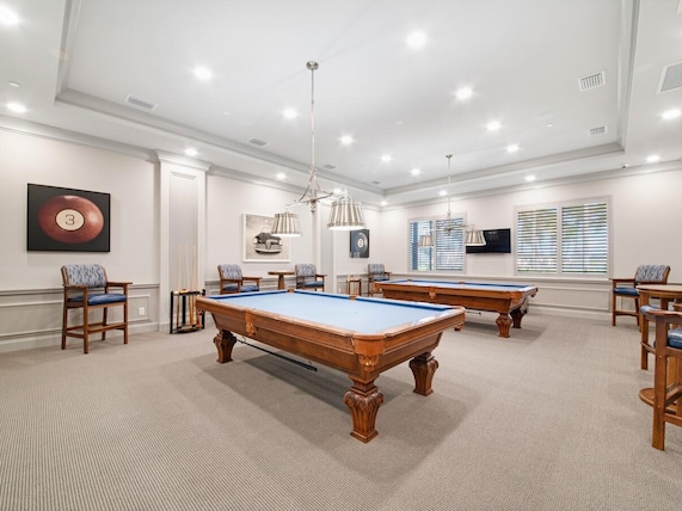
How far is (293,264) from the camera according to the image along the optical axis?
7080mm

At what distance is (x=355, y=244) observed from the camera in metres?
8.81

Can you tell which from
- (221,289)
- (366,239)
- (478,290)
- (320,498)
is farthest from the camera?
(366,239)

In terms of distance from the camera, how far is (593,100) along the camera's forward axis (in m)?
3.72

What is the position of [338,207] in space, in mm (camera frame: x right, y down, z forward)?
(-23, -464, 2908)

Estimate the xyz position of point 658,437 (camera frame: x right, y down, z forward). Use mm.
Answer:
(1944, 1115, 1859)

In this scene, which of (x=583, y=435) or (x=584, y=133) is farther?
(x=584, y=133)

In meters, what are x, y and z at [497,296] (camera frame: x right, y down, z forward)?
(2.24, 0.59, 4.34)

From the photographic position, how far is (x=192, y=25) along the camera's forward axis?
2564 millimetres

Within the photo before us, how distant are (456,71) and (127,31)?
3116mm

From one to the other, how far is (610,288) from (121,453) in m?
7.68

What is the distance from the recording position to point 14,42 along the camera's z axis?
2.54 m

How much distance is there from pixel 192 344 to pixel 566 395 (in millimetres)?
4296

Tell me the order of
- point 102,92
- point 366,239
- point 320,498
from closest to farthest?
point 320,498
point 102,92
point 366,239

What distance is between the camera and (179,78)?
330cm

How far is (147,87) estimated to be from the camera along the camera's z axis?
3.48 meters

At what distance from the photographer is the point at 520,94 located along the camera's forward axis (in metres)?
3.64

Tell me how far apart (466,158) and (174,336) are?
5.99m

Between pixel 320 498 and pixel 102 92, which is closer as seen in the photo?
pixel 320 498

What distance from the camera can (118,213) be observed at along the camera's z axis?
4700 millimetres

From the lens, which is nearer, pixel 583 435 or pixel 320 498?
pixel 320 498

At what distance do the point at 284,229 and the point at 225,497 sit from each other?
2.34 metres

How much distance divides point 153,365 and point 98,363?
0.67m
